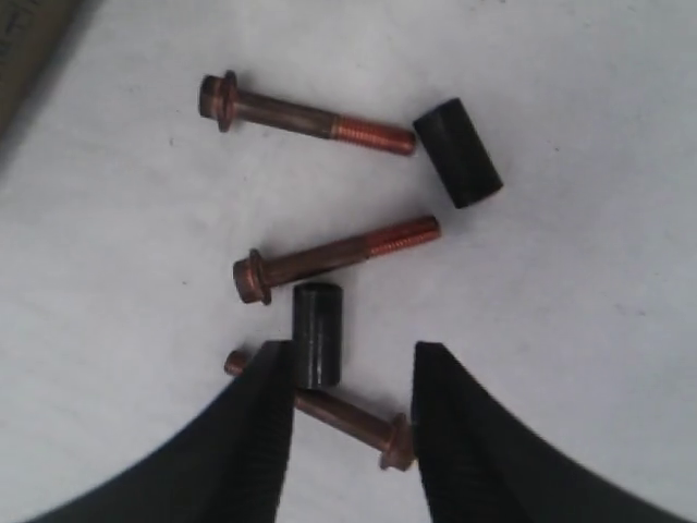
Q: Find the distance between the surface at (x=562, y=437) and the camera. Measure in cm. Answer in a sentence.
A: The surface at (x=562, y=437) appears at a camera distance of 19.5 centimetres.
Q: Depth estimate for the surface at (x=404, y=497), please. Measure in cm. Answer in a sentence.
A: The range from the camera to the surface at (x=404, y=497) is 19.9 centimetres.
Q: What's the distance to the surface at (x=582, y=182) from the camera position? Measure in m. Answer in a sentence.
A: The camera sees the surface at (x=582, y=182) at a depth of 0.190 metres.
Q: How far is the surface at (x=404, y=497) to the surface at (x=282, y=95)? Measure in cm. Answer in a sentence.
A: The distance from the surface at (x=404, y=497) to the surface at (x=282, y=95) is 15.4 centimetres.
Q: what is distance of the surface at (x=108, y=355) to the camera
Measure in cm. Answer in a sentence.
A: Seen from the camera, the surface at (x=108, y=355) lies at a depth of 20.2 centimetres.
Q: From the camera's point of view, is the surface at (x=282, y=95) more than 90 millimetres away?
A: Yes.
